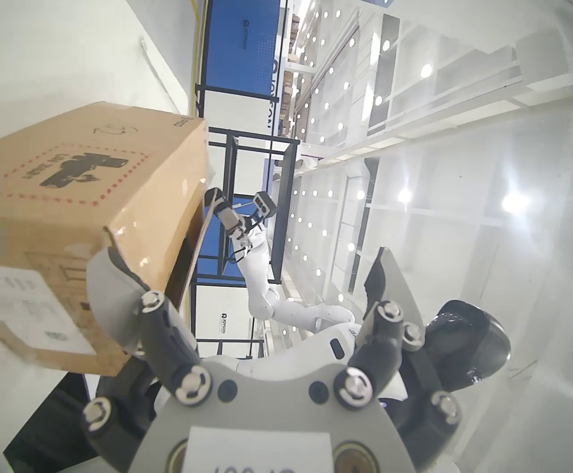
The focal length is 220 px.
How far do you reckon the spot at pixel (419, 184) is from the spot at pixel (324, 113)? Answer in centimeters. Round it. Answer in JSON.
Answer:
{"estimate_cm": 425}
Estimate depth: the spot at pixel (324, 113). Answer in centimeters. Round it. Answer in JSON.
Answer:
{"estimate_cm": 722}
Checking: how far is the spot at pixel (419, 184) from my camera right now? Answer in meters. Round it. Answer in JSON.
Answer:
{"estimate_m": 4.77}
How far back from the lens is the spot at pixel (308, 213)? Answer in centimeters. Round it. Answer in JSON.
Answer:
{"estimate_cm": 832}
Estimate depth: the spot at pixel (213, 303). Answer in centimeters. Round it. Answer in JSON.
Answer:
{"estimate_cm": 337}
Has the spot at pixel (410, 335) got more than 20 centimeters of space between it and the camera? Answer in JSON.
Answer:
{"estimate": false}
